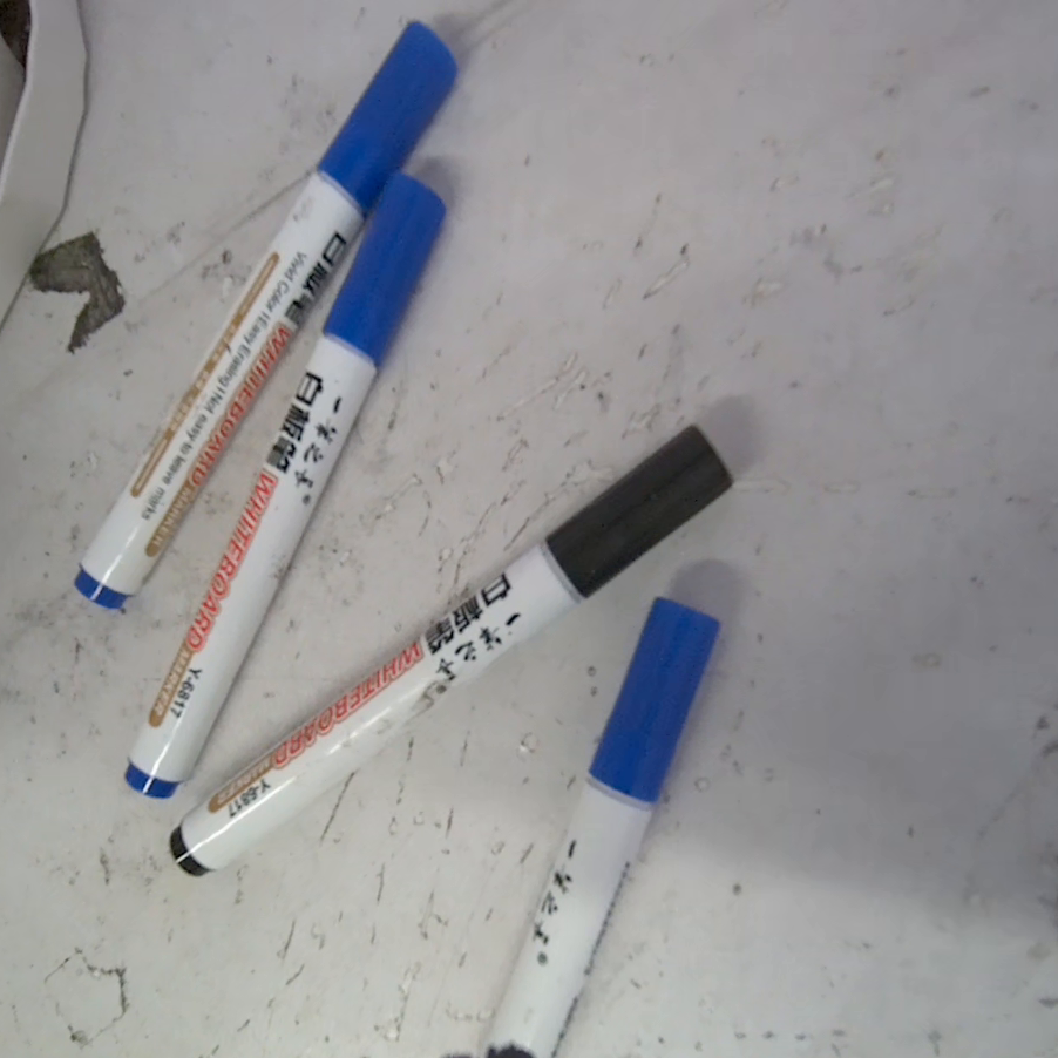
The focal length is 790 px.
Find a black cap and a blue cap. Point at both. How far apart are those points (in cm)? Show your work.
Black cap: at (675, 485), depth ≈ 14.3 cm
Blue cap: at (683, 631), depth ≈ 14.3 cm
Difference in the image plane ≈ 2.5 cm
Depth difference = 14.3 − 14.3 = 0.0 cm
Straight-line distance = √(difference in the image plane² + depth difference²) = √(2.5² + 0.0²) = 2.5 cm
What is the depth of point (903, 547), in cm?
14.2
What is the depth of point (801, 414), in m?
0.148
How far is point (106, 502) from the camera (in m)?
0.199
